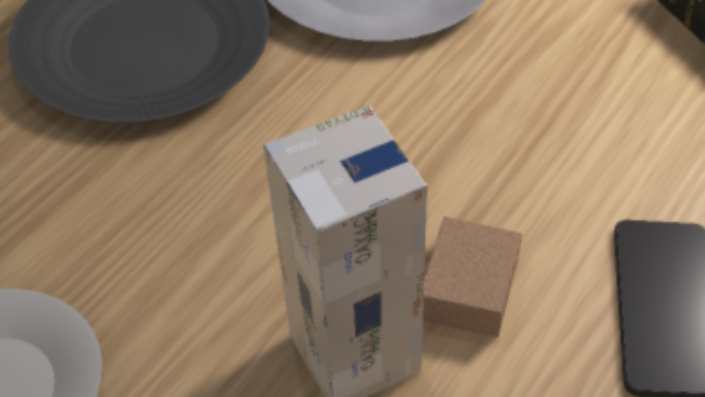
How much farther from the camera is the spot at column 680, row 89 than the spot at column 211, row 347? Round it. 6 in
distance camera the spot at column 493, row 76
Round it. 39 in
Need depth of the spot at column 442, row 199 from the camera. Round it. 35 in
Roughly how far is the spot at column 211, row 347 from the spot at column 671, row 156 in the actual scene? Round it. 16 in
